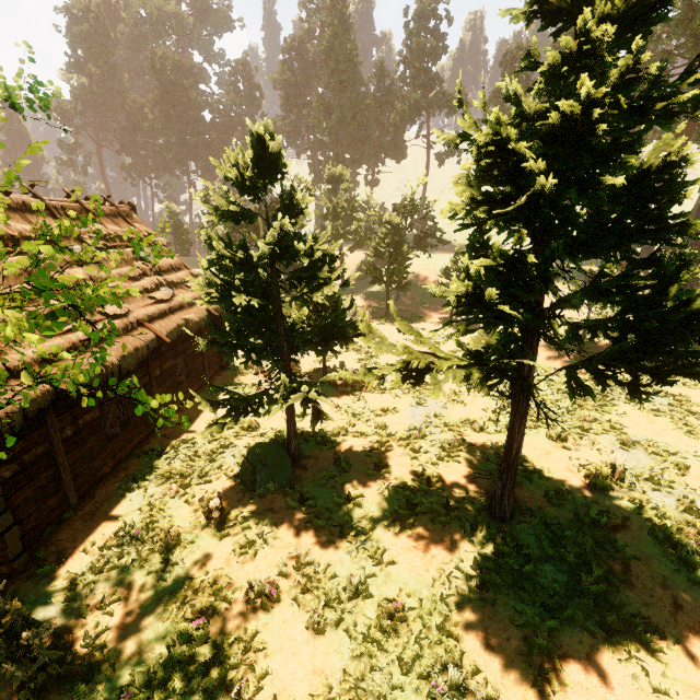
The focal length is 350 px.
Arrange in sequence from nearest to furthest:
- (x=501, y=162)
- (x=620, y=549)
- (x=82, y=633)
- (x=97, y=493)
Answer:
(x=501, y=162) → (x=82, y=633) → (x=620, y=549) → (x=97, y=493)

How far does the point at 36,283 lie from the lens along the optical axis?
2809mm

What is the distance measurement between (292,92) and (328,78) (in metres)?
6.66

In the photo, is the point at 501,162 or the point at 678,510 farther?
the point at 678,510

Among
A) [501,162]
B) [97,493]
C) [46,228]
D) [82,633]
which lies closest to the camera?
[46,228]

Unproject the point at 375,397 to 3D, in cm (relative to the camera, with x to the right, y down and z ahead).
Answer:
(118, 219, 1611)

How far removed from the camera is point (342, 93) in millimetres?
51562

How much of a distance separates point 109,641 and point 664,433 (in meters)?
16.5

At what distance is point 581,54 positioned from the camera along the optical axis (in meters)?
4.20

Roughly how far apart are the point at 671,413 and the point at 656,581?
9013 mm

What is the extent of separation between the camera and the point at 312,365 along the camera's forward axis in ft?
65.9

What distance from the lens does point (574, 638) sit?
20.6 ft

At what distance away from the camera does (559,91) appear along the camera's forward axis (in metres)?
4.58

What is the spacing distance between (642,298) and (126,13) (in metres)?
86.4

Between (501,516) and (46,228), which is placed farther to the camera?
(501,516)

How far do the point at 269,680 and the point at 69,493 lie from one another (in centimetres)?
683

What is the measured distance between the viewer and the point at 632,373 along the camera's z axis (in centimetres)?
614

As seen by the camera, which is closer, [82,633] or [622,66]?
[622,66]

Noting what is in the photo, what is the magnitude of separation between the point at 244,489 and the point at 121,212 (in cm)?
1340

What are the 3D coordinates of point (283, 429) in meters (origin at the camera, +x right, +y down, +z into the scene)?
(-2.46, 2.95, 13.03)

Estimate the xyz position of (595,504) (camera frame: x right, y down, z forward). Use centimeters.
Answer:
(582, 367, 829)

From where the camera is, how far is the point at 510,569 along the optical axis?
7457 mm

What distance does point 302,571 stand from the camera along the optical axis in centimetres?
751
